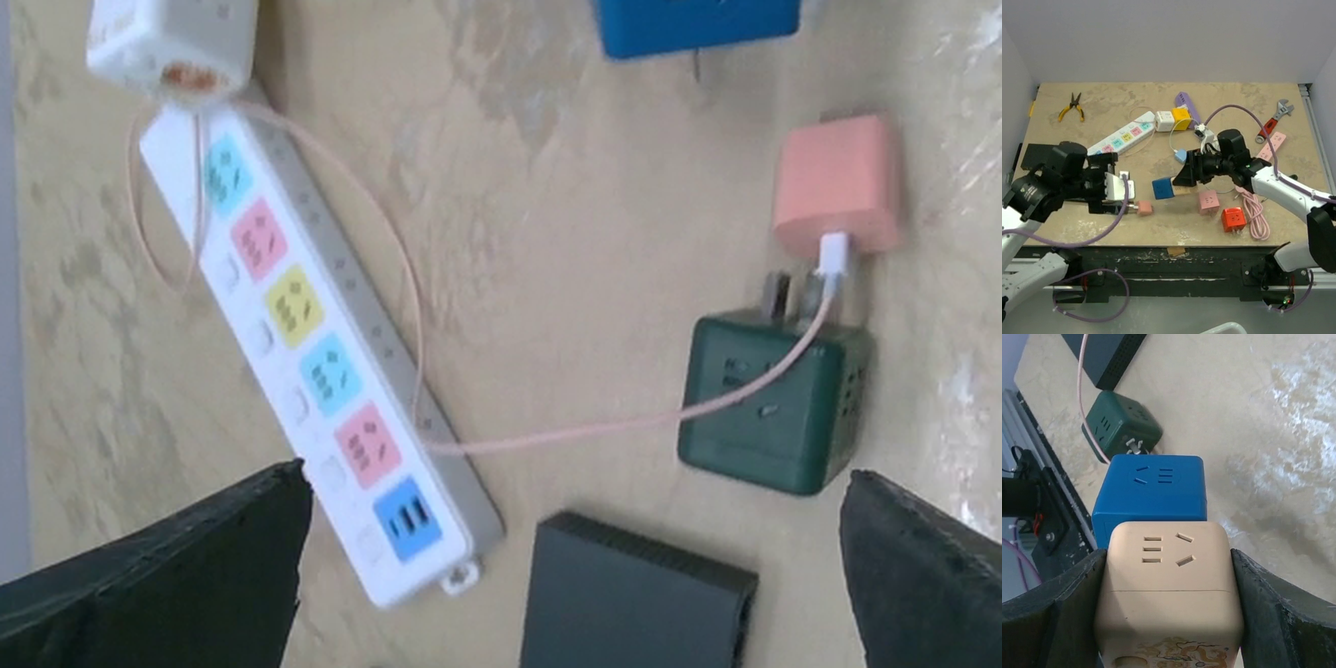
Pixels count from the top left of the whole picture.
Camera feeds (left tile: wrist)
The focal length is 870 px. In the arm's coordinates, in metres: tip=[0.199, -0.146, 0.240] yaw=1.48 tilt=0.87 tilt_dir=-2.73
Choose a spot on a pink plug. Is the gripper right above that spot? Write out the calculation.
Pink plug: at (838, 187)
Spot straight below the gripper: (846, 369)
Gap right in the image ≈ -0.008 m
Gap up in the image ≈ 0.064 m
Image right, in the arm's axes = (cos(yaw), sin(yaw)) = (cos(1.48), sin(1.48)) = (0.091, 0.996)
Image up, in the arm's axes = (-sin(yaw), cos(yaw)) = (-0.996, 0.091)
Move = gap right × image right + gap up × image up = -0.008 × (0.091, 0.996) + 0.064 × (-0.996, 0.091) = (-0.064, -0.002) m
Goal = tip + move = (0.199, -0.146) + (-0.064, -0.002) = (0.135, -0.148) m
Distance to move = √((-0.064)² + (-0.002)²) = 0.064 m
Lined up (within 0.02 m)? 0.064 ≥ 0.02, so no
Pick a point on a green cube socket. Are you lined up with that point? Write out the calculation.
Green cube socket: at (773, 403)
Spot straight below the gripper: (846, 369)
Gap right in the image ≈ -0.023 m
Gap up in the image ≈ -0.013 m
Image right, in the arm's axes = (cos(yaw), sin(yaw)) = (cos(1.48), sin(1.48)) = (0.091, 0.996)
Image up, in the arm's axes = (-sin(yaw), cos(yaw)) = (-0.996, 0.091)
Move = gap right × image right + gap up × image up = -0.023 × (0.091, 0.996) + (-0.013) × (-0.996, 0.091) = (0.011, -0.024) m
Goal = tip + move = (0.199, -0.146) + (0.011, -0.024) = (0.210, -0.170) m
Distance to move = √(0.011² + (-0.024)²) = 0.026 m
Lined up (within 0.02 m)? 0.026 ≥ 0.02, so no
